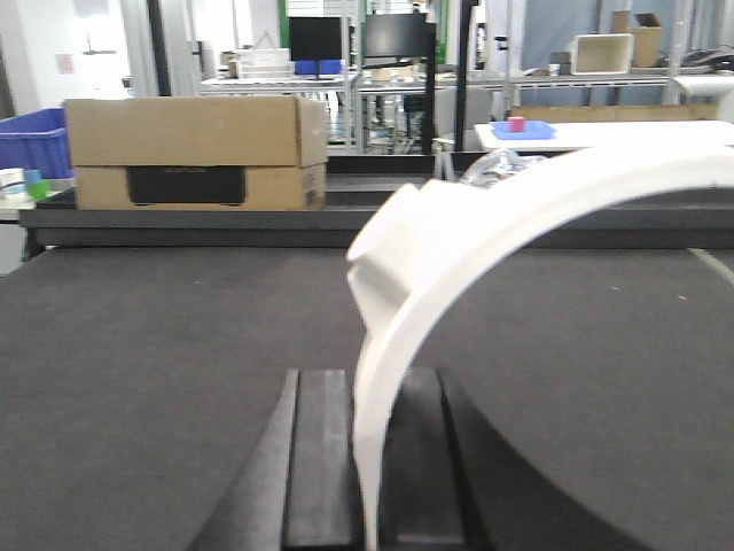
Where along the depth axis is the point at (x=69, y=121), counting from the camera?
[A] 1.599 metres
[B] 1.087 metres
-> B
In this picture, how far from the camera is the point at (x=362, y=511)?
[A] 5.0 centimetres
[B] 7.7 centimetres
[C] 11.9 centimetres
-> B
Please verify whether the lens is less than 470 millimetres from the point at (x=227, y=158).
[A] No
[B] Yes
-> A
